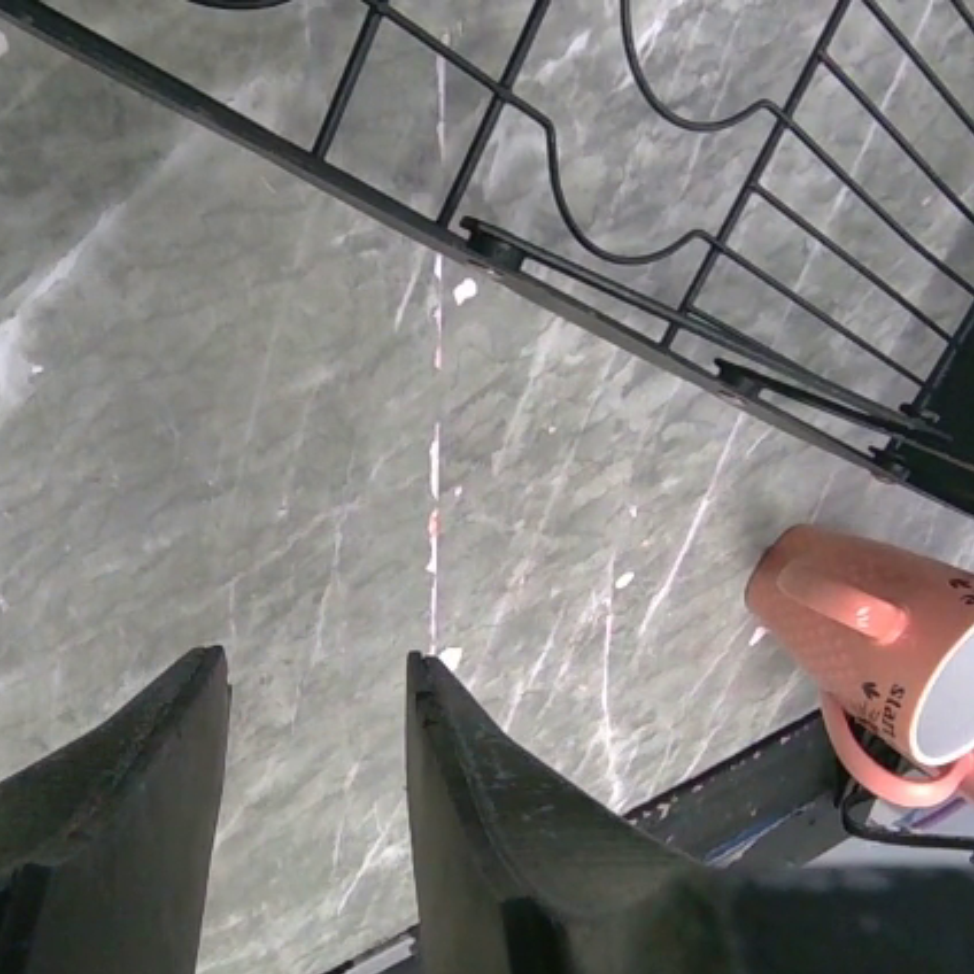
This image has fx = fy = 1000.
### Please say if the smaller mug at (915, 642) is on the left or right of the tool.
right

### How far forward, along the gripper's axis, is the smaller mug at (915, 642) from the tips of the jaws? Roughly is fine.
111mm

